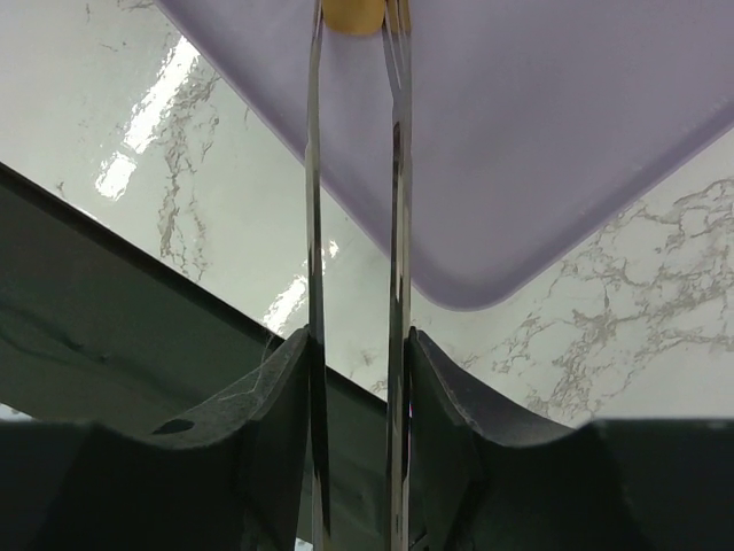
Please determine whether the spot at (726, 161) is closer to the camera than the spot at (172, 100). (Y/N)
N

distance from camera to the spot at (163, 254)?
roughly 0.225 metres

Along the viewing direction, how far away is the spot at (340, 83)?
roughly 0.199 metres

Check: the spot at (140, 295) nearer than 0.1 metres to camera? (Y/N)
N

